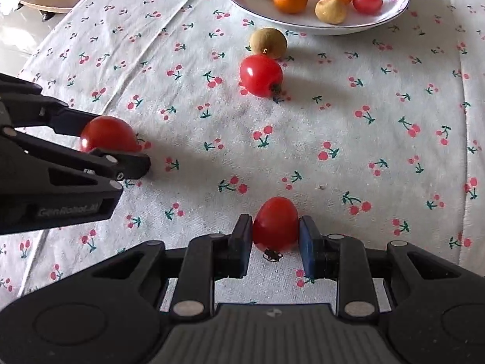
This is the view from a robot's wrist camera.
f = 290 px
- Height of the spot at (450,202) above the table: 0.0 inches
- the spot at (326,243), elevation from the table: 2.8 inches
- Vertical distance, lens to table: 7.1 inches
